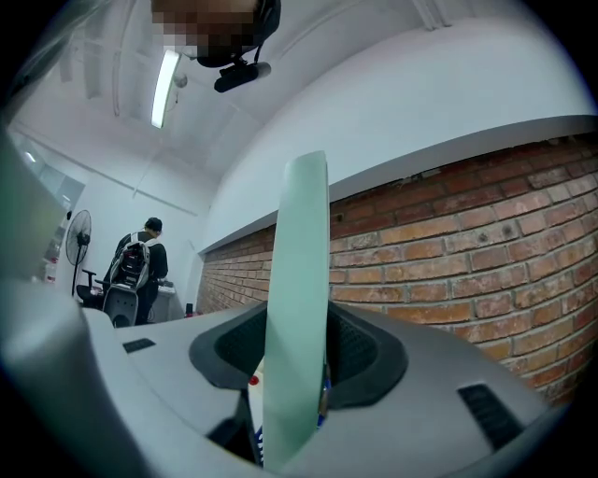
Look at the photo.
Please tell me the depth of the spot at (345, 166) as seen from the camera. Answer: Approximately 42 cm.
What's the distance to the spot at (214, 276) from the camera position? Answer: It's roughly 148 cm from the lens.
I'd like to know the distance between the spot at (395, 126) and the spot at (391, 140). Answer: I'd say 6 cm.
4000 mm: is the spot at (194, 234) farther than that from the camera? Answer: no
